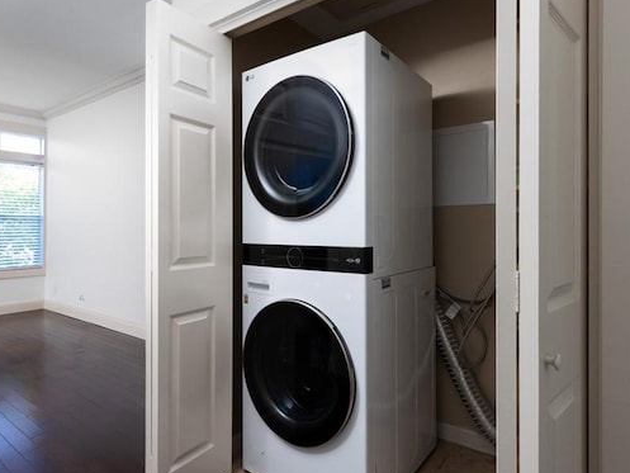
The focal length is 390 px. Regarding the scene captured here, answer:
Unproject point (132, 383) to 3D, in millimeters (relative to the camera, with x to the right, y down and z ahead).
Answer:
(-1350, 1102, 3012)

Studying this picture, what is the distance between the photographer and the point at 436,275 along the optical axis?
2.12 metres

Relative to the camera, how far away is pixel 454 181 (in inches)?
80.9

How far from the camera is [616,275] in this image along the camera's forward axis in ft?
3.05

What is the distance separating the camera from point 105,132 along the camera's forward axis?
185 inches

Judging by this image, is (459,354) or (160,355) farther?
(459,354)

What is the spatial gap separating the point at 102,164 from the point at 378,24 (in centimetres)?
373

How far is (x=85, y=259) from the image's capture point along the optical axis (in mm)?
5039

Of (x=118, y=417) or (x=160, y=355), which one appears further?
(x=118, y=417)

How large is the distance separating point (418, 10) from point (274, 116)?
50.2 inches

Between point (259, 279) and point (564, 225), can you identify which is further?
point (259, 279)

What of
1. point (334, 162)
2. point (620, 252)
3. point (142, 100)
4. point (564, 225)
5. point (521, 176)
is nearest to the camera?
point (521, 176)

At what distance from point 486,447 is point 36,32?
433 cm

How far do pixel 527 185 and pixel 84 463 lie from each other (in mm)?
2328

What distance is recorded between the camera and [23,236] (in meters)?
5.66

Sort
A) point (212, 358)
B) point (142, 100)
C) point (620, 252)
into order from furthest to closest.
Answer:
point (142, 100), point (212, 358), point (620, 252)

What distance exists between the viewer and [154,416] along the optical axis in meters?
1.53

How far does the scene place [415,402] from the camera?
5.64 feet

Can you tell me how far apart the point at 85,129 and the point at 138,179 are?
1.39m

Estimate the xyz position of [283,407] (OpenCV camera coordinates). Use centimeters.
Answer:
(-13, 72, 163)

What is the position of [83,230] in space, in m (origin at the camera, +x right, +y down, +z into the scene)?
(-2.85, -0.08, 5.09)

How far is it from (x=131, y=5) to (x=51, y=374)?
2832 millimetres

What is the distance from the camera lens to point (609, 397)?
3.11 feet
